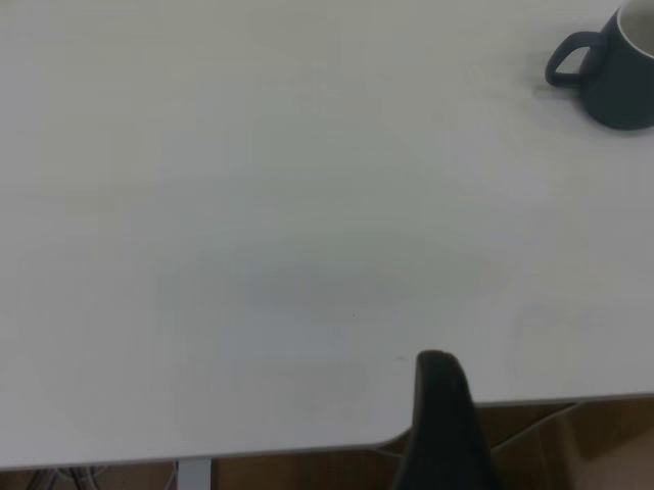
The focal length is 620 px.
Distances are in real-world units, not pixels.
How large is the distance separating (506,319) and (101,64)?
433 mm

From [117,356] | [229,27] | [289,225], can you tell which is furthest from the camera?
[229,27]

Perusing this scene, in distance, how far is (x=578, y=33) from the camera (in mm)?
524

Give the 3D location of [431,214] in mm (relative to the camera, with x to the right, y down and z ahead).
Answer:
(83, -32, 531)

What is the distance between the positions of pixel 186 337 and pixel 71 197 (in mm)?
164

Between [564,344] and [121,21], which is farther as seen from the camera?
[121,21]

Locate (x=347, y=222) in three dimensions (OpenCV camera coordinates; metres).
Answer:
(0.012, -0.026, 0.527)

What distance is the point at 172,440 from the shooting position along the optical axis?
45.0 cm

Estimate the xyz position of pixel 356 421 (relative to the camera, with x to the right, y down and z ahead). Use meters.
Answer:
(0.016, 0.123, 0.457)

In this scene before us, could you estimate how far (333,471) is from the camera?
120.9 cm

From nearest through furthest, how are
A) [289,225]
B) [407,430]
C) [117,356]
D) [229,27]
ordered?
[407,430] < [117,356] < [289,225] < [229,27]

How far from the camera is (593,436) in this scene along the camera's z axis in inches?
52.65

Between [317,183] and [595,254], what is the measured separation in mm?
238

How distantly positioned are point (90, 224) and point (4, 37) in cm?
23.3

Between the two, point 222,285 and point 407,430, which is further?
point 222,285

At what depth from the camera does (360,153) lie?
1.825 ft

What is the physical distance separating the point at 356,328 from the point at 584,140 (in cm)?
27.3

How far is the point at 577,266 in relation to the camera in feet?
1.680

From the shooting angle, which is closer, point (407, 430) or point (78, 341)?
point (407, 430)

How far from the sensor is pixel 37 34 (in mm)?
610

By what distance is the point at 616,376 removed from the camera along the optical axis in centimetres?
47.4

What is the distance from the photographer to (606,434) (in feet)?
4.393

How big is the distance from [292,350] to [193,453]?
0.101 metres
